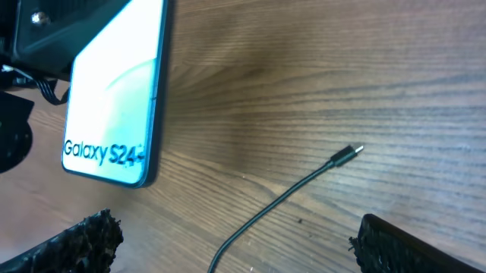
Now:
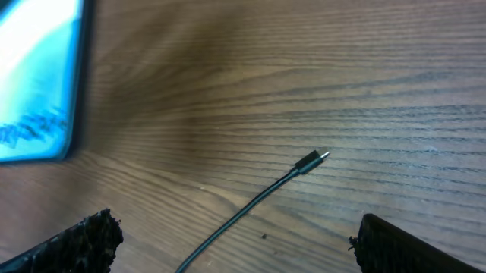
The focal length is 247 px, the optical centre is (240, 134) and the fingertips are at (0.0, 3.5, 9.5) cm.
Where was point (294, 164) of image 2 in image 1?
[330, 157]
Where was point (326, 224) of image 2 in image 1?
[358, 211]
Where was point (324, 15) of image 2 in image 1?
[361, 20]
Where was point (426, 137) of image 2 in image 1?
[459, 135]
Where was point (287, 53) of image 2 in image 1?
[324, 56]
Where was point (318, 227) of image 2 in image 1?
[351, 215]
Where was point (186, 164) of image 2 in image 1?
[229, 155]
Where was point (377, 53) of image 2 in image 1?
[412, 56]
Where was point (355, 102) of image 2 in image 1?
[389, 102]
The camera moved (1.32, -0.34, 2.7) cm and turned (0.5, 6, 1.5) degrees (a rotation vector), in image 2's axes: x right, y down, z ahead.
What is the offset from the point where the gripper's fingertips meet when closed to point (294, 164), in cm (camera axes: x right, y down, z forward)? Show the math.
Same point in image 1: (330, 157)
Lens distortion: small
Without the rotation = (330, 157) rotated by (-0.5, -6, -1.5) degrees = (302, 156)
Parallax in x = 302 - 294 = 8 px, too small to triangulate
Depth ≈ 19.9 cm
Right of the camera = (x - centre x) · depth / focal length = (294 - 240) · 19.9 / 247 = 4.4 cm
Down from the camera = (y - centre y) · depth / focal length = (164 - 134) · 19.9 / 247 = 2.4 cm
Offset = (right, down, depth) - fingertips = (4.4, 2.4, 19.9) - (0.0, 3.5, 9.5) = (4.4, -1.1, 10.4) cm
Is that point where the fingertips would close? no
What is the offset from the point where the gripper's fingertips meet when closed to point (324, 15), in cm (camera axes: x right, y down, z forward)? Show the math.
Same point in image 1: (361, 20)
Lens distortion: small
Without the rotation = (361, 20) rotated by (-0.5, -6, -1.5) degrees = (327, 25)
Parallax in y = 25 - 15 = 10 px
Pixels from centre = 25 - 134 = -109 px
Depth = (focal length · move down - pixels from centre · move ahead) / parallax = (247 · (-0.34) - (-109) · 2.7) / 10 = (-83.98 - (-294.3)) / 10 = 210.32 / 10 = 21.0 cm
Right of the camera ≈ 7.2 cm
Down from the camera ≈ -10.3 cm
Offset = (right, down, depth) - fingertips = (7.2, -10.3, 21.0) - (0.0, 3.5, 9.5) = (7.2, -13.8, 11.5) cm
Is that point where the fingertips would close? no
